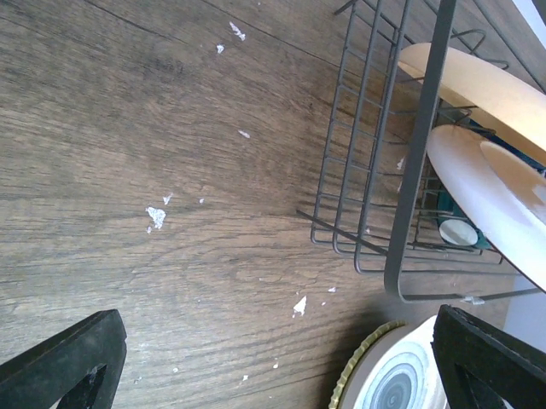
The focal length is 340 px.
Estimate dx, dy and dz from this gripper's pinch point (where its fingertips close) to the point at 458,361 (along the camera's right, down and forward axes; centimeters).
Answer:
(4.4, 0.3, -1.3)

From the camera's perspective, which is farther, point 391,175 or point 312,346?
point 391,175

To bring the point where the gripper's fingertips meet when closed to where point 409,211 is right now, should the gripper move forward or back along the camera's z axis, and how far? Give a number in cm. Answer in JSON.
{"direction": "forward", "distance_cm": 9.9}

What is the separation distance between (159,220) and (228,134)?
7.7 cm

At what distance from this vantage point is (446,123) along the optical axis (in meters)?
0.423

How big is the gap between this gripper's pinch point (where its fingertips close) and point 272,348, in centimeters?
22.4

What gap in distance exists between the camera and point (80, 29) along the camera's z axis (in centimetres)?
17.7

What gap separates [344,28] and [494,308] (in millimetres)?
617

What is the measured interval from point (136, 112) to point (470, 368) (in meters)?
0.203

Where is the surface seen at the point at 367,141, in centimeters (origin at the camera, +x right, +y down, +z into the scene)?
(9.2, -6.7, 33.7)

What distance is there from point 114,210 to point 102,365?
0.443 ft

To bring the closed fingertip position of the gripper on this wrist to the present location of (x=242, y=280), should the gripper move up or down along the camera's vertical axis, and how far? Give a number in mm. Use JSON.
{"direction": "down", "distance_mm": 24}

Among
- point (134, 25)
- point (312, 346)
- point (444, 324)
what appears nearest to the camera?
point (444, 324)

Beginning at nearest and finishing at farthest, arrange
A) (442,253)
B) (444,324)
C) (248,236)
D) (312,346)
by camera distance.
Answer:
1. (444,324)
2. (248,236)
3. (312,346)
4. (442,253)

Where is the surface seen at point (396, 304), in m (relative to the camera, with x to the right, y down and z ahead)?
(0.150, 0.122, 0.418)

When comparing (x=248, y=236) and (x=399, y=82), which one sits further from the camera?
(x=399, y=82)

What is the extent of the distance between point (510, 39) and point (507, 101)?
0.420 metres

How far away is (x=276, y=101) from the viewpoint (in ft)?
0.861

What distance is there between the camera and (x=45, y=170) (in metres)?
0.177

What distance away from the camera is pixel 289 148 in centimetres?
27.7

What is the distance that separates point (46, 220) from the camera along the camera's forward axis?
0.181 m

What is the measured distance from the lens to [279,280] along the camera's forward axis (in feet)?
0.957

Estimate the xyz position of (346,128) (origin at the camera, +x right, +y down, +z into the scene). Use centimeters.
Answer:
(6.7, -7.5, 31.6)

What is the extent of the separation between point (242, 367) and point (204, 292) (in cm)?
8.4

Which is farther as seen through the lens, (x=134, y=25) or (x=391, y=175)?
(x=391, y=175)

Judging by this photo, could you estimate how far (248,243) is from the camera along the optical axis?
266mm

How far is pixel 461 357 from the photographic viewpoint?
8.0 cm
